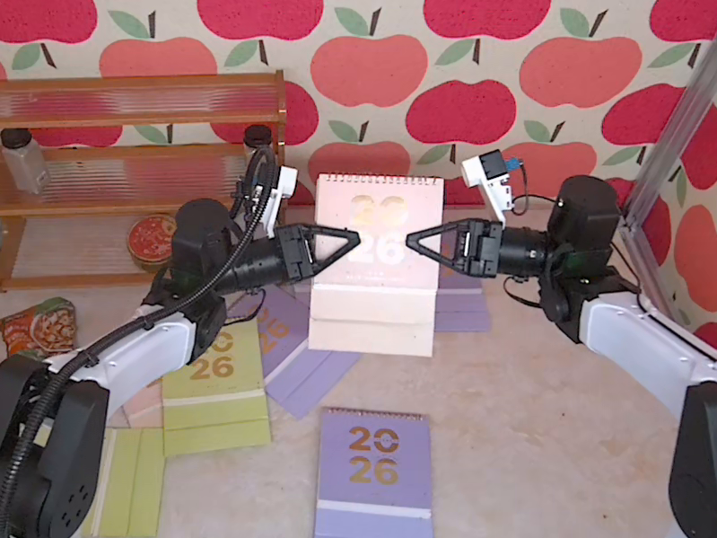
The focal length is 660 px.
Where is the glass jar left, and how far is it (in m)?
(24, 154), 0.984 m
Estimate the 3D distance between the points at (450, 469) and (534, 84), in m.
0.629
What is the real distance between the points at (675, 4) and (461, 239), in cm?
54.7
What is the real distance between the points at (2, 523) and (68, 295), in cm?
63.5
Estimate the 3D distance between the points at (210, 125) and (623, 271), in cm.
76.4
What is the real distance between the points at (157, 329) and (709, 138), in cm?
97.3
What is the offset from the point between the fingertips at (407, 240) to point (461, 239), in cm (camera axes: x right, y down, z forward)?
5.8, 0.0, -2.5
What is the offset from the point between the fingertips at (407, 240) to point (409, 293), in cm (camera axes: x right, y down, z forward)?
0.2, 6.4, -0.3
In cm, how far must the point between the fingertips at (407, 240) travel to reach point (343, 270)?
8.7
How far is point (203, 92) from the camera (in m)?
1.088
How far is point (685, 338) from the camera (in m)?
0.580
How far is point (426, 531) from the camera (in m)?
0.849
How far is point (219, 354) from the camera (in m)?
1.006
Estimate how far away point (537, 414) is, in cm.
96.8
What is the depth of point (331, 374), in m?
1.010
